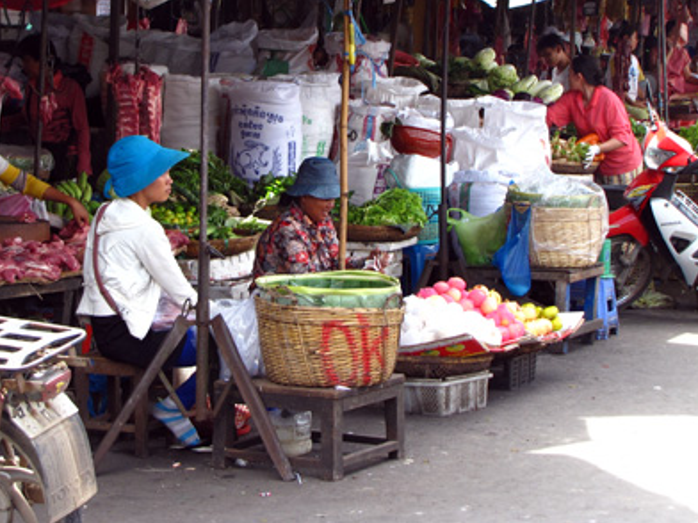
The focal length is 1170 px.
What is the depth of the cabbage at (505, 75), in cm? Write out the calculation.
Endpoints: (486, 78), (519, 78)
Actual size ≈ 31.2 cm
Apparent size = 519 − 486 = 33 px
Depth = focal length × actual size ÷ apparent size = 1170 × 31.2 ÷ 33 = 1106.2 cm
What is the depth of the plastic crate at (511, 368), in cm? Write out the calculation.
Endpoints: (491, 370), (536, 370)
Actual size ≈ 27.8 cm
Apparent size = 536 − 491 = 45 px
Depth = focal length × actual size ÷ apparent size = 1170 × 27.8 ÷ 45 = 722.8 cm
